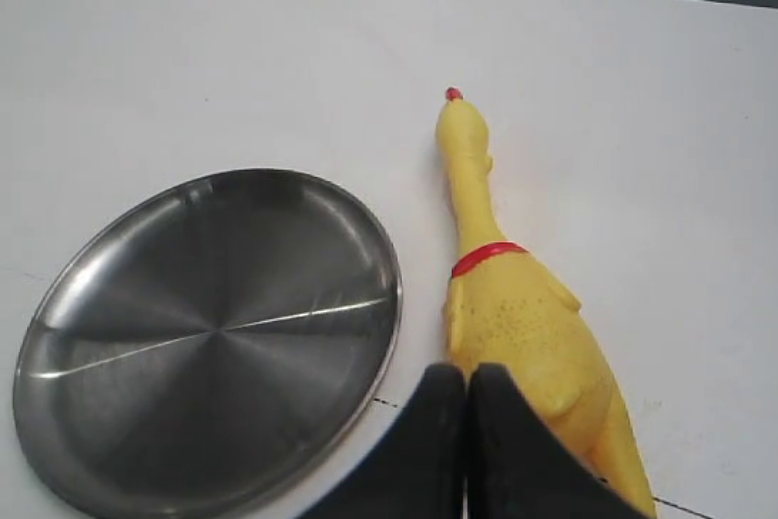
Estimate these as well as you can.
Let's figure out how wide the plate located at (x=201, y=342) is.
About 261 mm.
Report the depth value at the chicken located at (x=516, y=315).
About 375 mm.
